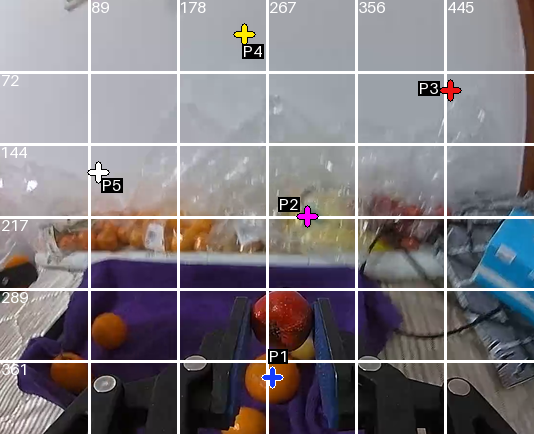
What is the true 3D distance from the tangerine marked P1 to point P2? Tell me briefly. It comes to 202 mm.
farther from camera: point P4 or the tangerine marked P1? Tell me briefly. That's point P4.
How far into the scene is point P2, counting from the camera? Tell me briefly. It's 353 mm away.
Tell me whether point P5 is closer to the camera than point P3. nope
